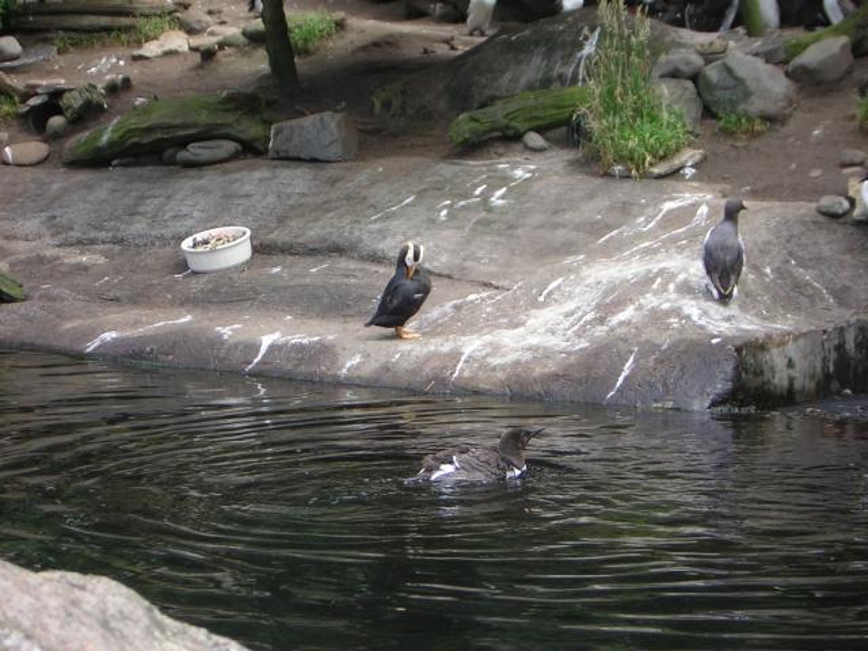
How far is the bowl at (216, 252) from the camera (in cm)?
990.0
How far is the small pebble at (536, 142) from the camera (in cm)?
1105.0
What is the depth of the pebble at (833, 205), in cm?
1040.0
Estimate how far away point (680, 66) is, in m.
13.130
